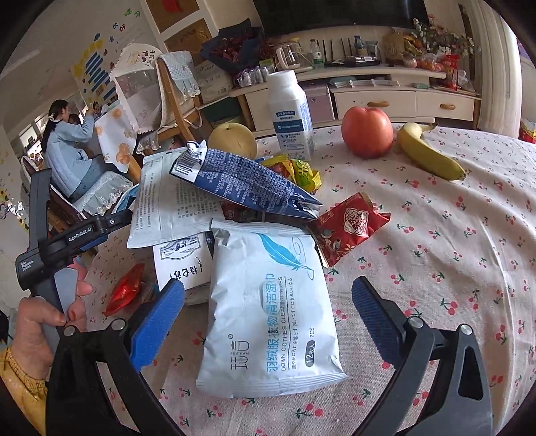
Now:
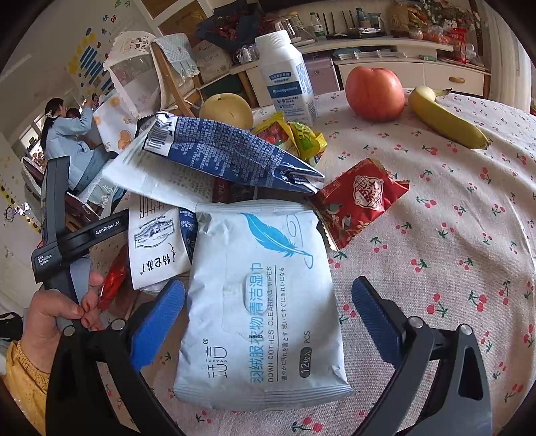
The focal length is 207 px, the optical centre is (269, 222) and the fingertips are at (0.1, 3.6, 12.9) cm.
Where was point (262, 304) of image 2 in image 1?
[276, 306]
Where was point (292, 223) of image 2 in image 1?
[297, 243]
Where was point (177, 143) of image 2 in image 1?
[203, 171]
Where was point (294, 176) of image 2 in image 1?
[301, 205]
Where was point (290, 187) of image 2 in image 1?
[298, 213]
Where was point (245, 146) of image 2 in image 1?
[264, 179]
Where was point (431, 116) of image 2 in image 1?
[416, 152]
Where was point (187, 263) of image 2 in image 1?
[212, 274]
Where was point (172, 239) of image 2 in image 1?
[198, 253]
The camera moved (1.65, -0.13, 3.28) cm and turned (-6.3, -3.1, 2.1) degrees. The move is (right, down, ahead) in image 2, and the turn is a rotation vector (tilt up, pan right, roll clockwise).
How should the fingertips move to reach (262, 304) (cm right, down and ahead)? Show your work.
In image 1: (276, 306)
Lens distortion: small
With the camera's turn undone = (276, 306) rotated by (6.3, 3.1, -2.1) degrees = (289, 280)
Shift in x = 289 - 262 = 27 px
Pixels from centre = 289 - 269 = 20 px
Depth = (focal length × move right - pixels from centre × move ahead) / shift = (207 × 1.65 - 20 × 3.28) / 27 = (341.55 - 65.6) / 27 = 275.95 / 27 = 10.2 cm
Right of the camera ≈ -0.3 cm
Down from the camera ≈ 4.3 cm
Offset = (right, down, depth) - fingertips = (-0.3, 4.3, 10.2) - (0.1, 3.6, 12.9) = (-0.4, 0.7, -2.7) cm
If I closed now, would that point be between the fingertips? maybe
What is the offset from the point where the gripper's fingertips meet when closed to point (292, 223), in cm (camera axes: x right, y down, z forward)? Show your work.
In image 1: (297, 243)
Lens distortion: small
With the camera's turn undone = (297, 243) rotated by (6.3, 3.1, -2.1) degrees = (309, 219)
Shift in x = 309 - 292 = 17 px
Pixels from centre = 309 - 269 = 40 px
Depth = (focal length × move right - pixels from centre × move ahead) / shift = (207 × 1.65 - 40 × 3.28) / 17 = (341.55 - 131.2) / 17 = 210.35 / 17 = 12.4 cm
Right of the camera = (x - centre x) × depth / focal length = (292 - 269) × 12.4 / 207 = 1.4 cm
Down from the camera = (y - centre y) × depth / focal length = (223 - 222) × 12.4 / 207 = 0.1 cm
Offset = (right, down, depth) - fingertips = (1.4, 0.1, 12.4) - (0.1, 3.6, 12.9) = (1.3, -3.5, -0.5) cm
If I closed now, would that point be between the fingertips? no
